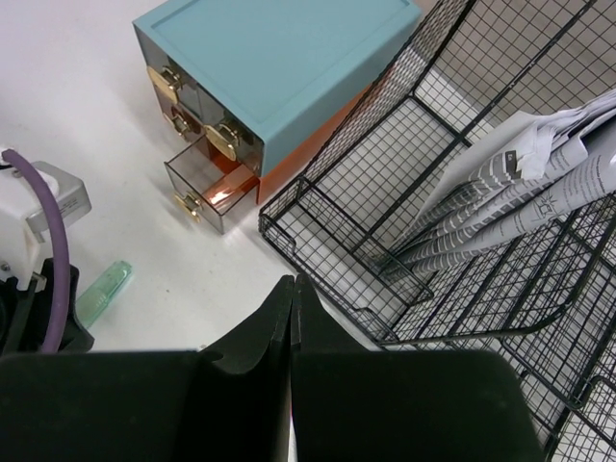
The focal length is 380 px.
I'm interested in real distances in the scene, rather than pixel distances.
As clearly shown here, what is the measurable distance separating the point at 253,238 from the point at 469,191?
0.832ft

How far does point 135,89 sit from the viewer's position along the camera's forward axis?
1.541 ft

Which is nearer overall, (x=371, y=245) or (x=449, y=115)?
(x=371, y=245)

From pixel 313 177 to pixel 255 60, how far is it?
16.5cm

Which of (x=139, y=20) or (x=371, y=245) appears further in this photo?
(x=371, y=245)

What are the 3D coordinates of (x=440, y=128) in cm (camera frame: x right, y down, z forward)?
(18.2, -14.7, 53.0)

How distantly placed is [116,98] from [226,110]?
0.754 ft

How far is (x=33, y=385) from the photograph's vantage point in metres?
0.032

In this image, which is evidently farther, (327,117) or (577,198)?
(327,117)

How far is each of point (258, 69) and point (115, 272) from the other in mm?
249

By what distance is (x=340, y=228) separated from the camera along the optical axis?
17.92 inches

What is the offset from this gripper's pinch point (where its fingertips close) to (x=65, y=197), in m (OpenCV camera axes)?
(-0.144, -0.041, 0.081)

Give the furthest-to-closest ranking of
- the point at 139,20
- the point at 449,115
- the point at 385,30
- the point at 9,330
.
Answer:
the point at 449,115, the point at 385,30, the point at 139,20, the point at 9,330

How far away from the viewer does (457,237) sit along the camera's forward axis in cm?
30.3

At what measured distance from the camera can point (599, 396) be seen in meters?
0.434

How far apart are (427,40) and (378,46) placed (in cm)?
6.4

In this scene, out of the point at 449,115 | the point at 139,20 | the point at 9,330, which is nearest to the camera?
the point at 9,330

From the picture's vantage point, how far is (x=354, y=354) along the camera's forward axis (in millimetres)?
33

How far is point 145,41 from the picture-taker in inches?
13.19

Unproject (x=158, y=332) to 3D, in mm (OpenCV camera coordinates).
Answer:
(-156, 101, 389)

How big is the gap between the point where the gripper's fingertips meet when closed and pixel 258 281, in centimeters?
28.0

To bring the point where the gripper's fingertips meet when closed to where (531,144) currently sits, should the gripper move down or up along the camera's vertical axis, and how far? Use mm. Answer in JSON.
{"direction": "up", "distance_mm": 71}

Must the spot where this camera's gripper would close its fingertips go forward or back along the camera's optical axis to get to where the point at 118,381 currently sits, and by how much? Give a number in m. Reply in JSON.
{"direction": "back", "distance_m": 0.117}

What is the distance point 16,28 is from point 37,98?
0.108m

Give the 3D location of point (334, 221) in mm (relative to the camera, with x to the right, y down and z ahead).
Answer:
(29, -14, 457)

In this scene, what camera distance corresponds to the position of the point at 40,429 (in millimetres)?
30

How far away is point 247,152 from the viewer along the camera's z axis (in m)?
0.350
